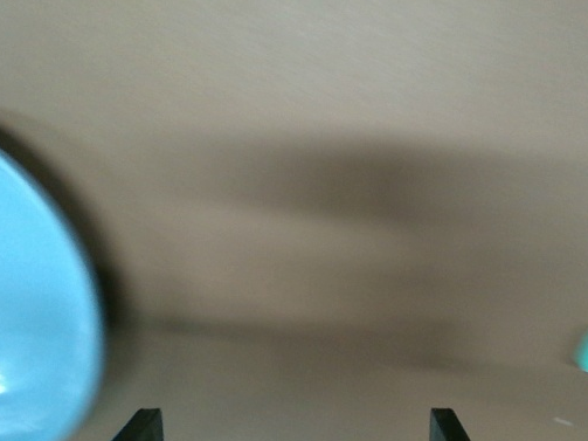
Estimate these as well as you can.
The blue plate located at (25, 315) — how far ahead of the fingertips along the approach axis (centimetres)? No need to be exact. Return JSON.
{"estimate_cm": 7}

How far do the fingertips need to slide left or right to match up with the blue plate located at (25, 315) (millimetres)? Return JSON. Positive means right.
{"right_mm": -143}

